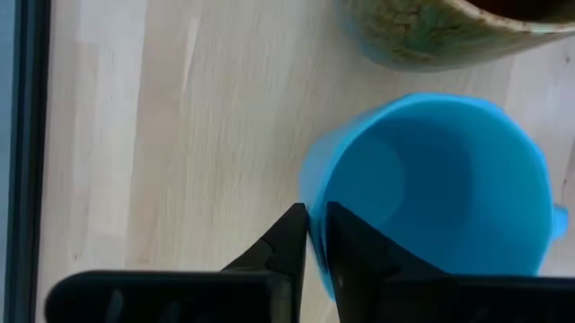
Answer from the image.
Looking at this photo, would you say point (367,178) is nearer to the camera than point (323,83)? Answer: yes
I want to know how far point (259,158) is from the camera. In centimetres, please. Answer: 33.3 cm
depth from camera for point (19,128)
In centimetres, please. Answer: 30.5 cm
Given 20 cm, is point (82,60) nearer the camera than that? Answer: no
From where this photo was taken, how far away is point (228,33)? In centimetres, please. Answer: 31.9 cm
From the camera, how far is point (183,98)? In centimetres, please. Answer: 32.3 cm
